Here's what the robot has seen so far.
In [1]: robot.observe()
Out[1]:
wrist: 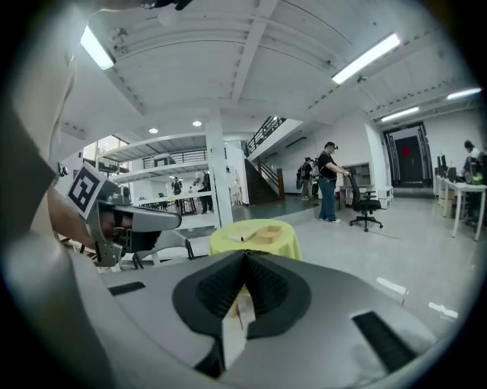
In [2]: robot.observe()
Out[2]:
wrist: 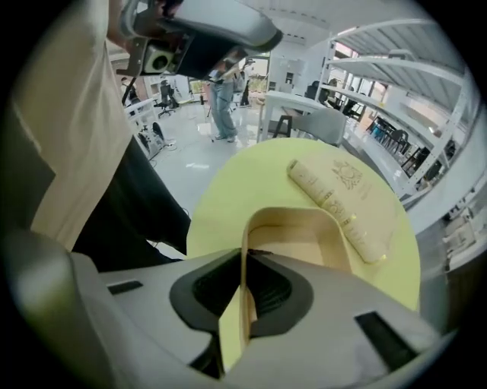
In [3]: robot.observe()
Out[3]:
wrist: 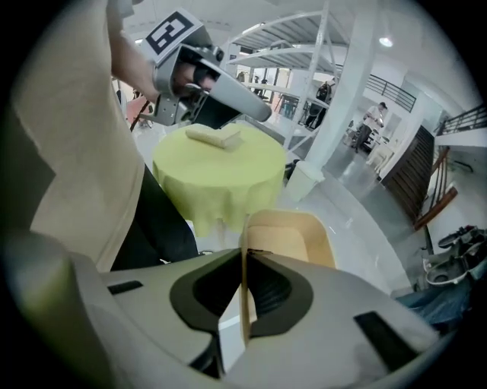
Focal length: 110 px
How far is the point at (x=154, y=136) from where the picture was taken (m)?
2.20 metres
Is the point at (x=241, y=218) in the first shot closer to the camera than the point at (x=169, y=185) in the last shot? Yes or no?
No
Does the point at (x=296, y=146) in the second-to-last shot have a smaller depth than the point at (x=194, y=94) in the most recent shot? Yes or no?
No
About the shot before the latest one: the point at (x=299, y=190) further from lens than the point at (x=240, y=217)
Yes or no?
Yes
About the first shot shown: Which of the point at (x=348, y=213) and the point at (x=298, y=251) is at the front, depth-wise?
The point at (x=298, y=251)
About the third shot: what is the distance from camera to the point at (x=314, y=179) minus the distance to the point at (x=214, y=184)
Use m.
0.69 metres
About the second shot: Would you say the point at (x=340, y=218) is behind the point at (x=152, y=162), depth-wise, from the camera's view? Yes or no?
No
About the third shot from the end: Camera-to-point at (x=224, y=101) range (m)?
1.97 metres
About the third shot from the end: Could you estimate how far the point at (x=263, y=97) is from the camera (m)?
2.07 metres
